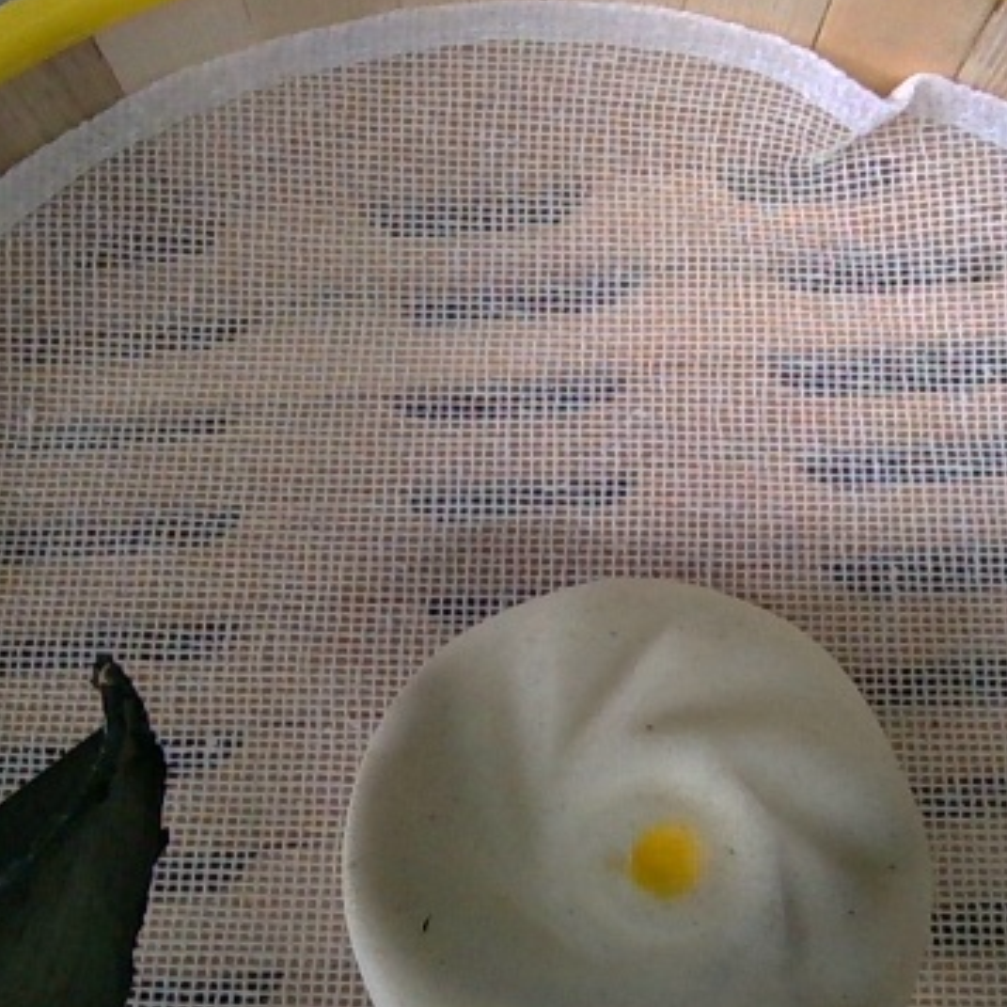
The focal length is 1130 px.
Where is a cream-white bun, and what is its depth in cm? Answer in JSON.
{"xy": [641, 875], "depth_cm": 9.0}
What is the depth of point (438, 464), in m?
0.138
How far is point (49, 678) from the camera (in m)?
0.130
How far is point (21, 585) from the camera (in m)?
0.132
